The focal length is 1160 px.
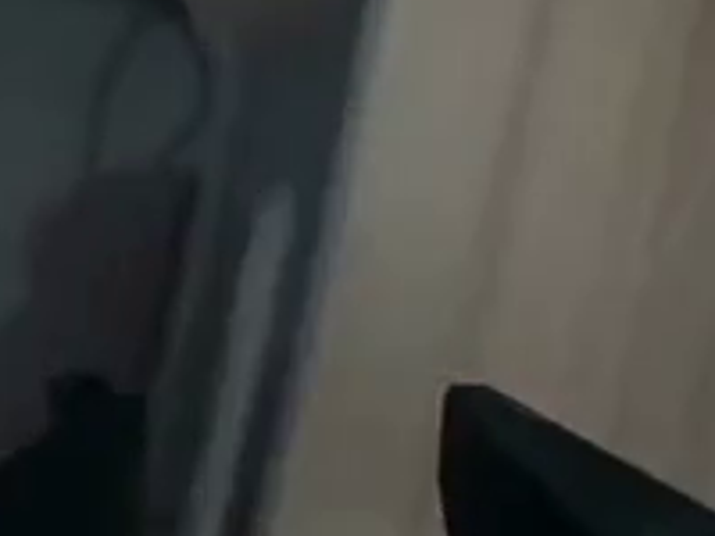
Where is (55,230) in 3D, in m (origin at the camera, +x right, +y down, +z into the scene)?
(-0.043, -0.005, 0.160)

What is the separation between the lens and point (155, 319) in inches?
6.32

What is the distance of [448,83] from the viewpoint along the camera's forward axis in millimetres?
171

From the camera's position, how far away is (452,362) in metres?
0.171

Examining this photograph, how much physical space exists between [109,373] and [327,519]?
38mm

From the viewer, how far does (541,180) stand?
173 millimetres

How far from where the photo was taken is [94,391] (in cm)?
16.0

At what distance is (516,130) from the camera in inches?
6.78

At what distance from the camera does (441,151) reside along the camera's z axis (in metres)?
0.171

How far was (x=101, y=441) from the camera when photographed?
0.294 feet

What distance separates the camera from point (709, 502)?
17.7cm

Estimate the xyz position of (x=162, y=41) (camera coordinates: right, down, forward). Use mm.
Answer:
(-28, -32, 162)

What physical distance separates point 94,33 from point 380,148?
44 mm

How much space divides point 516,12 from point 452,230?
33mm

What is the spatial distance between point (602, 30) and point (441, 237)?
0.039 metres

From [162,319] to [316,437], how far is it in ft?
0.092

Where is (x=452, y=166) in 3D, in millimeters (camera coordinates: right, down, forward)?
(13, -15, 171)

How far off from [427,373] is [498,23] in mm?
52
